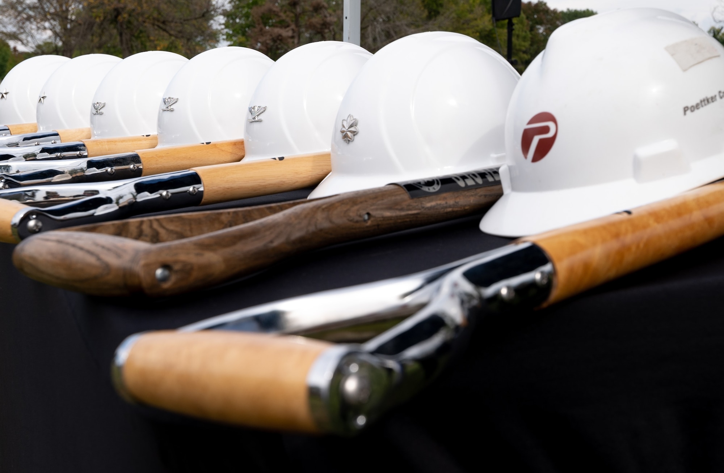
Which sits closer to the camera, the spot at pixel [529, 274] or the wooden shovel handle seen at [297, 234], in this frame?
the spot at pixel [529, 274]
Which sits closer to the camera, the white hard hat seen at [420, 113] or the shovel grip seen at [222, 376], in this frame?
the shovel grip
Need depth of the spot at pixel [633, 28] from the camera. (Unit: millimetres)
about 710 millimetres
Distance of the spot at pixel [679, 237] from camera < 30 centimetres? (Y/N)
N
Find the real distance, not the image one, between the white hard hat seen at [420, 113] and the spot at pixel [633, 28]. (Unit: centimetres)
about 21.5 centimetres
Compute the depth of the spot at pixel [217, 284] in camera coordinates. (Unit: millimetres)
about 614 millimetres
